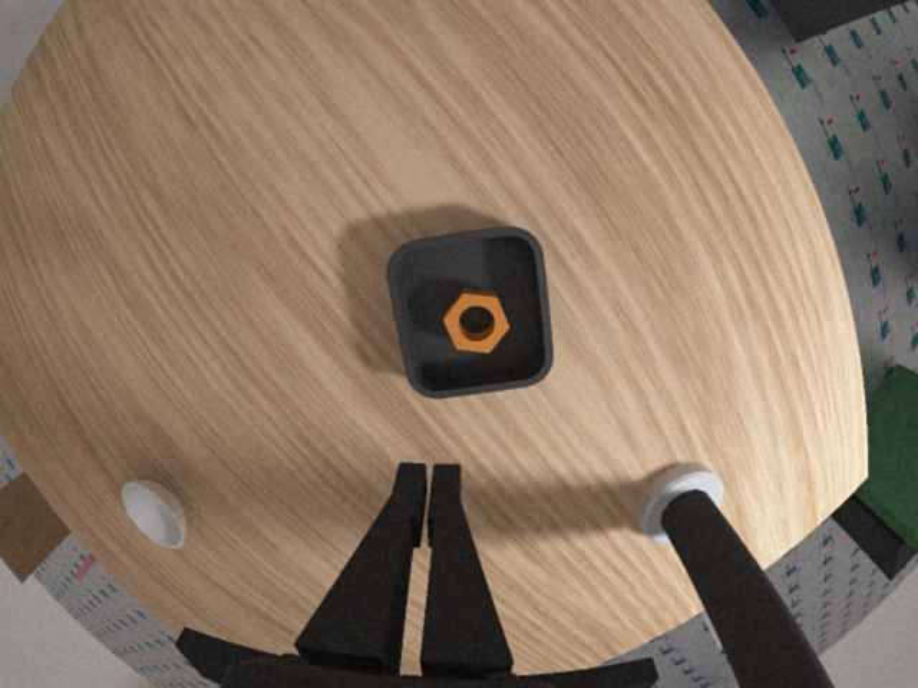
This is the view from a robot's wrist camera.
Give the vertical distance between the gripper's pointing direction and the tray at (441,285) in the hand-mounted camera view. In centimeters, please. up 3.4
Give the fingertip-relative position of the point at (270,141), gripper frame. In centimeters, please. left 13.4, up 14.8, forward 17.7
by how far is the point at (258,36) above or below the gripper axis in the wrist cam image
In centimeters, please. up 24.4
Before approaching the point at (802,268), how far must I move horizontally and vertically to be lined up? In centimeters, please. right 32.1, up 6.4
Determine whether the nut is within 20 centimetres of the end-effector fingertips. yes
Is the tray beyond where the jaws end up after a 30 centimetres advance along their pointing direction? no
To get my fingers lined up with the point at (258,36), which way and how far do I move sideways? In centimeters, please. left 15.1
